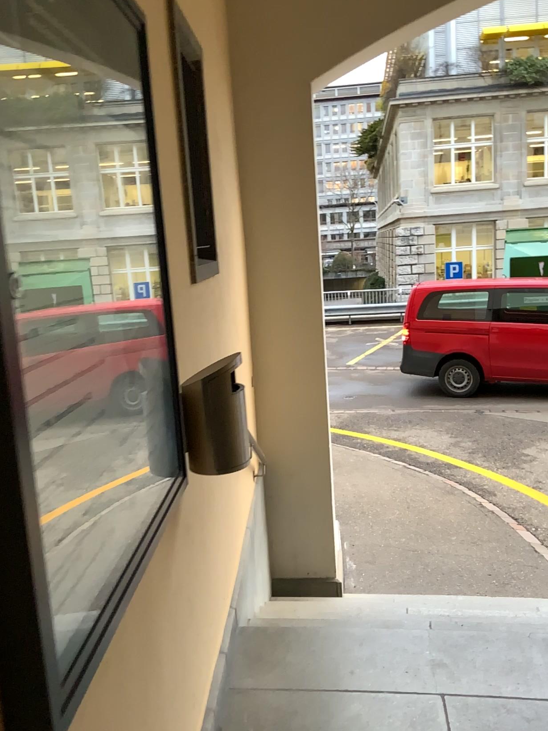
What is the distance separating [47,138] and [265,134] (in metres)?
3.40

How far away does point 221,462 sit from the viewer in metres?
2.05

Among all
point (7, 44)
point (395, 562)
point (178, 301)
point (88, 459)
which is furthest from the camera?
point (395, 562)

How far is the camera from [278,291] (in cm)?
439

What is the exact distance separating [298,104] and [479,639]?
3061mm

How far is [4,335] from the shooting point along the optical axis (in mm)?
782

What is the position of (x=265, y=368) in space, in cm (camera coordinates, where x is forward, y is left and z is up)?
(444, 6, -2)

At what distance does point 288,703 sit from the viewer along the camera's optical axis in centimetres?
229

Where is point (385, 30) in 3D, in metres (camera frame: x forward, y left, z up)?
(4.03, -0.64, 1.92)

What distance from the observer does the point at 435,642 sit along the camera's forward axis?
101 inches

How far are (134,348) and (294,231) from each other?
9.74 feet

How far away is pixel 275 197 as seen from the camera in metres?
4.29

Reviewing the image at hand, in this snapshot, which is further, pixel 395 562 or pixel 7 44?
pixel 395 562

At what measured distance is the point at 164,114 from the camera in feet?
6.58

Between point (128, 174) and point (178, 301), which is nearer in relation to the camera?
point (128, 174)

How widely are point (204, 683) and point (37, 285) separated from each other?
1.63 meters

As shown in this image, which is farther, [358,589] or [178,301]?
[358,589]

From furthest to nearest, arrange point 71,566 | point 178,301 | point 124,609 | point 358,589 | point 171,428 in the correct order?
point 358,589 > point 178,301 > point 171,428 > point 124,609 > point 71,566

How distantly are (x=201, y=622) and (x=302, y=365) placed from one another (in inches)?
97.0

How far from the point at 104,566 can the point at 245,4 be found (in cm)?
386

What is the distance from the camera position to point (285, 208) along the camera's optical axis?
169 inches

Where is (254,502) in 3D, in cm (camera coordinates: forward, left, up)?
(363, 10, -70)

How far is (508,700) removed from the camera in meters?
2.24
